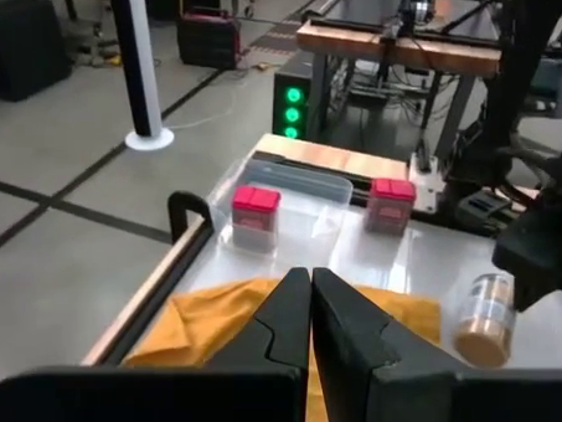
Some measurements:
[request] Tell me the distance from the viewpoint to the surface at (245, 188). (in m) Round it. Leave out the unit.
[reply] 0.59
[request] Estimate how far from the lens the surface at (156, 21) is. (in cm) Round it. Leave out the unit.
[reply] 424
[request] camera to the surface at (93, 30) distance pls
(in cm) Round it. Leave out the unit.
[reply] 389
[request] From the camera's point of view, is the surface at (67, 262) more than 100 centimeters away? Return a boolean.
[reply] true
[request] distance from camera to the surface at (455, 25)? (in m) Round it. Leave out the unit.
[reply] 1.56
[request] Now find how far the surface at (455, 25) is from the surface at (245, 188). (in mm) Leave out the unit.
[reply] 1387
